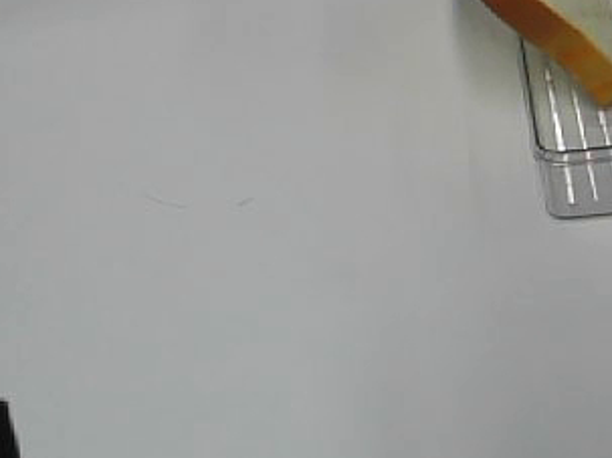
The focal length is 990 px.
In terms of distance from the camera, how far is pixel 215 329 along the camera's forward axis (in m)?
0.44

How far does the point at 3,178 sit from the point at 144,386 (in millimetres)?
154

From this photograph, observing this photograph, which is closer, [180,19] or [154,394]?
[154,394]

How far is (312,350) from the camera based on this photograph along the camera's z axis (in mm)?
420

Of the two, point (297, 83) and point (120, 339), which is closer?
point (120, 339)

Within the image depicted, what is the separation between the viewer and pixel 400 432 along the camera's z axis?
389 millimetres

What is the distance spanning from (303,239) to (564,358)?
131 mm

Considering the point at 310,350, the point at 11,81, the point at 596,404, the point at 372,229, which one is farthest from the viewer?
the point at 11,81

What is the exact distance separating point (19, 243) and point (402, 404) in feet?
0.67

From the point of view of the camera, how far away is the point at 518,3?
424 mm

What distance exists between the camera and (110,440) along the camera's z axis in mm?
412

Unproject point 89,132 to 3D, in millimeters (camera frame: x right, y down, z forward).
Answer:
(-110, -50, 528)

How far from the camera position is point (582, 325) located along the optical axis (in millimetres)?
402

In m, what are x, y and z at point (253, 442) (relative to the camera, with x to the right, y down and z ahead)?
(-0.020, 0.084, 0.399)

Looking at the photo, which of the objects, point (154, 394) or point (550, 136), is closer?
point (154, 394)

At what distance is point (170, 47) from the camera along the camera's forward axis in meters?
0.56

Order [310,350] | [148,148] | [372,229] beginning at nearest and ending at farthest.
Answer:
[310,350], [372,229], [148,148]

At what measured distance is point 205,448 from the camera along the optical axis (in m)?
0.40

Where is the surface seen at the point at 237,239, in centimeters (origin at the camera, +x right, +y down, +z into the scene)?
(-3.1, 0.5, 46.5)

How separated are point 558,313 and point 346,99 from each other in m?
0.17

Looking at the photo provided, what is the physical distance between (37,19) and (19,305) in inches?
8.06

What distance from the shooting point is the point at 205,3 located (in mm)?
579
